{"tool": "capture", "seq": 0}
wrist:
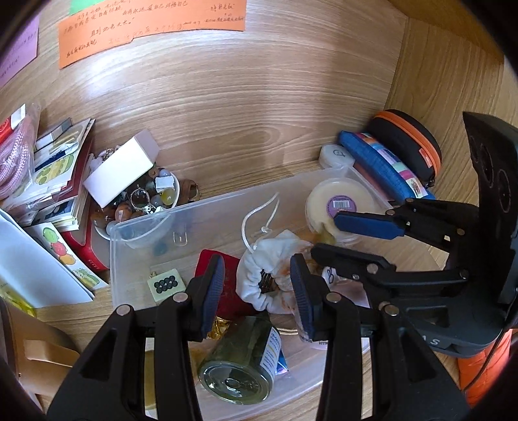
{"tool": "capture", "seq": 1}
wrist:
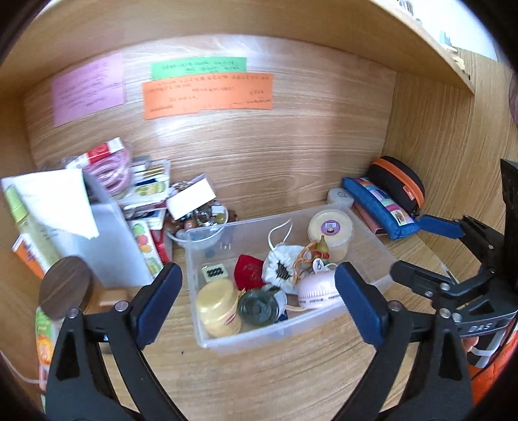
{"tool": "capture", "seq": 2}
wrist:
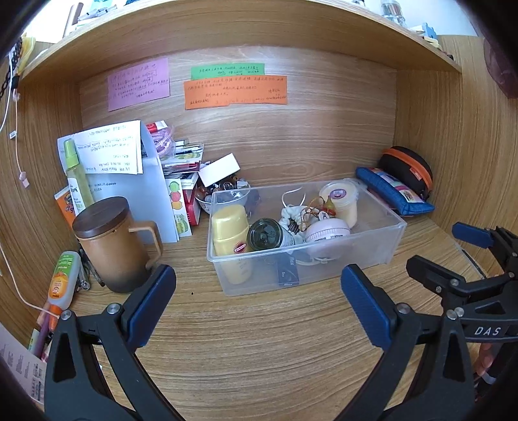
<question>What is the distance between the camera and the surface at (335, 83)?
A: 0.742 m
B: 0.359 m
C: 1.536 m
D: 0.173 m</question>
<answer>B</answer>
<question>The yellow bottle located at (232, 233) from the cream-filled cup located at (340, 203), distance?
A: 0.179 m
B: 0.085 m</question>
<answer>A</answer>
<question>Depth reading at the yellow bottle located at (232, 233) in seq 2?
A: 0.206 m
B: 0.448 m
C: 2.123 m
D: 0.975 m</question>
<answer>A</answer>
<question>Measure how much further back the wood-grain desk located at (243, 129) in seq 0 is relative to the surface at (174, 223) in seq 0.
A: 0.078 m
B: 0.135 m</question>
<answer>A</answer>
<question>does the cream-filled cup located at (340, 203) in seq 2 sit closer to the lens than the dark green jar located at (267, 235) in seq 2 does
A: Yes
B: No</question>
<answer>B</answer>
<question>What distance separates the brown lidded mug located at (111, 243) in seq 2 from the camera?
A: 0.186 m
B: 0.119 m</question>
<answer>A</answer>
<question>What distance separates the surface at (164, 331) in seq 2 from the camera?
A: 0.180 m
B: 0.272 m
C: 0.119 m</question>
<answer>A</answer>
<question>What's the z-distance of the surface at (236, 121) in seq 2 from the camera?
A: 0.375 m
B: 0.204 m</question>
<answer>A</answer>
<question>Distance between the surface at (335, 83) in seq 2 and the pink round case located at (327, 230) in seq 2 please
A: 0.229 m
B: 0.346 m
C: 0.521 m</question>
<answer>B</answer>
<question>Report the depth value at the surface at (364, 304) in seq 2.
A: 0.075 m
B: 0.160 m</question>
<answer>A</answer>
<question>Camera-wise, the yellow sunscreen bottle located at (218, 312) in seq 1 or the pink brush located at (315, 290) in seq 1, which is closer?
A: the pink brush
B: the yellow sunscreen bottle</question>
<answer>B</answer>
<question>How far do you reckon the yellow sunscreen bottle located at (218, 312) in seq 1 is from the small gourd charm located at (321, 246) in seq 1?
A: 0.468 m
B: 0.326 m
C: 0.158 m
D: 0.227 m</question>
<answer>C</answer>
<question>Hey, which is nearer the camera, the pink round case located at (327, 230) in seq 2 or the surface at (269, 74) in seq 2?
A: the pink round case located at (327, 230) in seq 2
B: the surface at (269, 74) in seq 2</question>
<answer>A</answer>
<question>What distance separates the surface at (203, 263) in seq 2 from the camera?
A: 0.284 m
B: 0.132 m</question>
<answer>A</answer>
